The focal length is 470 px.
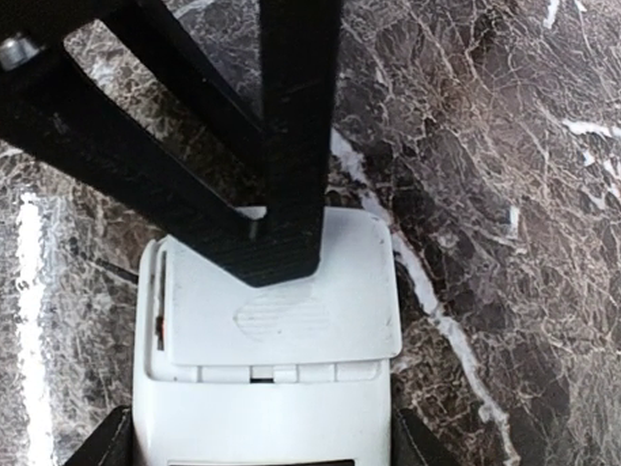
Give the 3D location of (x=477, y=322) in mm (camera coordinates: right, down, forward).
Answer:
(46, 25, 122)

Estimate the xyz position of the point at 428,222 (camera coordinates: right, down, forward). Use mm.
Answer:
(34, -3, 130)

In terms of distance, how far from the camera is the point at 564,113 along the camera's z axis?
0.158 m

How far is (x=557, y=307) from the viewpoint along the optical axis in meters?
0.128

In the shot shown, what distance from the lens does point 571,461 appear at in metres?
0.112

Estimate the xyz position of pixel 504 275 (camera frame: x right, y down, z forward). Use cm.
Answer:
(5.7, 1.3, 12.9)

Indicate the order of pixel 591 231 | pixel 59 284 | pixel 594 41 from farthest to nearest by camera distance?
pixel 594 41 > pixel 591 231 > pixel 59 284

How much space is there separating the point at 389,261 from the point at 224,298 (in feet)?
0.119

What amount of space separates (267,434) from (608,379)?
10.9cm

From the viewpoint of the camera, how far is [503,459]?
0.110 meters

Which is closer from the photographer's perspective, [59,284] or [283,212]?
[283,212]

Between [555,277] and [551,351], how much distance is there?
0.023m

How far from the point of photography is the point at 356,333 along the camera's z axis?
0.311 feet

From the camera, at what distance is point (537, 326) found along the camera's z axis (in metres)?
0.125

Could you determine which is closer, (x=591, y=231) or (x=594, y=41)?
(x=591, y=231)

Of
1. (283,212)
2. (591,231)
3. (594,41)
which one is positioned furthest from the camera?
(594,41)

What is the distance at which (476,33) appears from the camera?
16.4 cm

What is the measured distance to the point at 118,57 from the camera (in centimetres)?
13.2

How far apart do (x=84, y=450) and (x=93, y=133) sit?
2.28 inches

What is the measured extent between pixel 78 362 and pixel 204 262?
4.2 centimetres

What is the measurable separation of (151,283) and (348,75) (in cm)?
9.1

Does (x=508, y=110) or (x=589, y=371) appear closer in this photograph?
(x=589, y=371)

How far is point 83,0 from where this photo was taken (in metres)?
0.044
